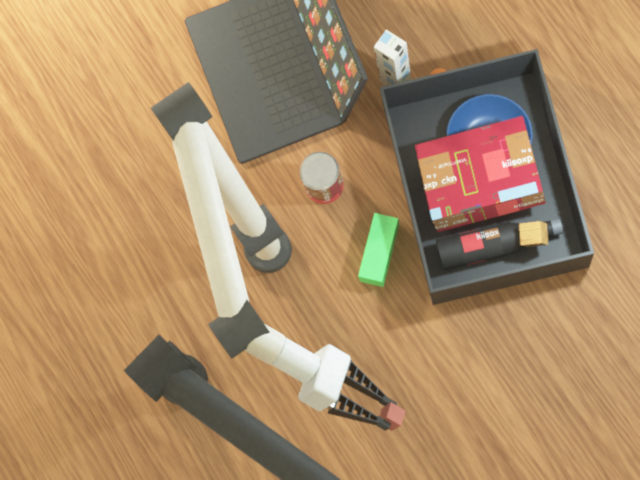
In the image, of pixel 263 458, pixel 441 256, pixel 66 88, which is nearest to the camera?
pixel 263 458

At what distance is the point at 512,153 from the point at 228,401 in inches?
31.00

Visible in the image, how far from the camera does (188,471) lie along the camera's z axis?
2898 millimetres

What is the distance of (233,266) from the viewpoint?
244.5cm

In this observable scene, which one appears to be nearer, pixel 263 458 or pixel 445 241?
pixel 263 458

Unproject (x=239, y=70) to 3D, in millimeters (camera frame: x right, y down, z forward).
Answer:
(-157, -331, 3057)

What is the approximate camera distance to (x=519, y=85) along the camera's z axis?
3.004 m

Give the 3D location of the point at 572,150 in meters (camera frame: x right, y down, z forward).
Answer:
(0.479, -0.170, 2.968)

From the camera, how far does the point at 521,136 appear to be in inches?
112.55

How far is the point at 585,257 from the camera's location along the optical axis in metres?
2.815

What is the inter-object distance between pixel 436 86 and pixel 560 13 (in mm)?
297

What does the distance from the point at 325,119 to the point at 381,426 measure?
28.81 inches

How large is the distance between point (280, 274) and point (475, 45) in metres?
0.585

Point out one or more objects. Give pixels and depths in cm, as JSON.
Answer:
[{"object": "bottle", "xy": [485, 243], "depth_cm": 287.9}, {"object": "cube", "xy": [533, 234], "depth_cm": 284.4}]

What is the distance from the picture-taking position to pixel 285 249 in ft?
9.651

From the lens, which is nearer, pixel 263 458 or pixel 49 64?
pixel 263 458

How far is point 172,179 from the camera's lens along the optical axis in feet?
9.947

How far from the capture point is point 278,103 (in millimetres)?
3034
